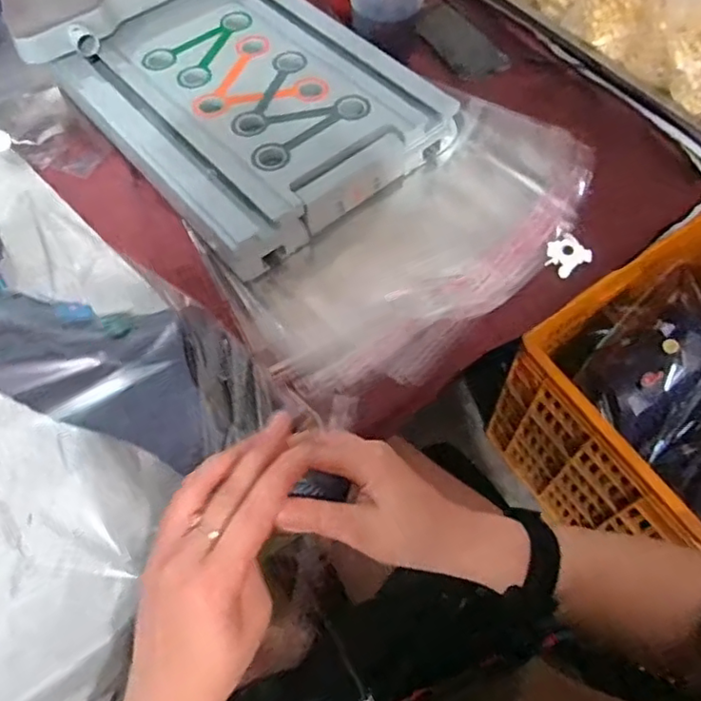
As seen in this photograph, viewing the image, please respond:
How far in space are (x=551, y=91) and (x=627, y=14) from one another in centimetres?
13.1

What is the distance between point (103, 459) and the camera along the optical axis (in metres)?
0.529

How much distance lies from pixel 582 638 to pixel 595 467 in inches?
19.26

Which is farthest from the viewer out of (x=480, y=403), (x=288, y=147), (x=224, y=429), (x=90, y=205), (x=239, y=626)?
(x=480, y=403)

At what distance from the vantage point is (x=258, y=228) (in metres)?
0.562

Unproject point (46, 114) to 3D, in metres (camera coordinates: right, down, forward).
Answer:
(-0.411, -0.320, 0.802)

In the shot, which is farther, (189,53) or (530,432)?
(530,432)

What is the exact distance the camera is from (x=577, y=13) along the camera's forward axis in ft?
2.265

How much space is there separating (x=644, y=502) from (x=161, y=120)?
2.589ft

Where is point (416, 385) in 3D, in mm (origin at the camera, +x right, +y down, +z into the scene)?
(60, 30, 559)

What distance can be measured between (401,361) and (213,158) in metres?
0.282

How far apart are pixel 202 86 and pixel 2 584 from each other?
519mm

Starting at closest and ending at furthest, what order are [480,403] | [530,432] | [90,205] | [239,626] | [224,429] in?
[239,626]
[224,429]
[90,205]
[530,432]
[480,403]

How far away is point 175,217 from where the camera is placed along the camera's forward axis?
0.653 metres

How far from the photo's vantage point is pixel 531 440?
1089mm

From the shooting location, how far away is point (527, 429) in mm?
1085

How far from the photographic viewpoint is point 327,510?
39.5 cm

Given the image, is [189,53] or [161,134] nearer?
[161,134]

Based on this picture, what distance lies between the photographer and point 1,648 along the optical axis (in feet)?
1.588

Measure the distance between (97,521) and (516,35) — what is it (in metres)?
0.745

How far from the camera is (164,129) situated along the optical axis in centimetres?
62.8

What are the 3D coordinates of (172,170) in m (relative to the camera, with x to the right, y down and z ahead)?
(-0.178, -0.182, 0.598)

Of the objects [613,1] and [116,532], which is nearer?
[116,532]
